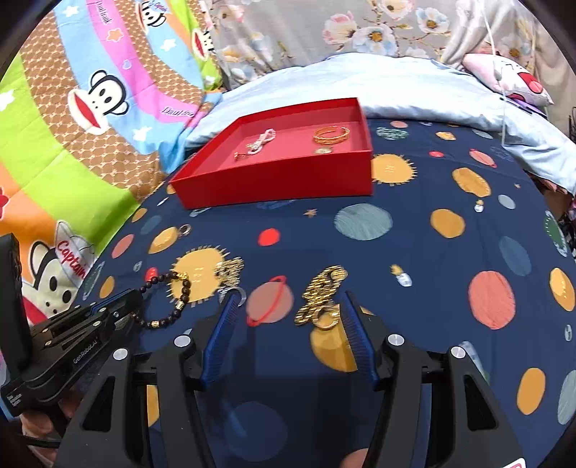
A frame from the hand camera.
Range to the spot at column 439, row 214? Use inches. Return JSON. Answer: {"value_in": 6.8}
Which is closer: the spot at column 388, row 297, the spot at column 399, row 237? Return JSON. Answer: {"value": "spot at column 388, row 297"}
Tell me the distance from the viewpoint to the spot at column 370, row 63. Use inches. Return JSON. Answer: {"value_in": 27.8}
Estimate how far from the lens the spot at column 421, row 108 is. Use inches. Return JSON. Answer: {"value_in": 11.8}
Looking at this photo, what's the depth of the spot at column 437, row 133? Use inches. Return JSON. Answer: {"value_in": 11.1}
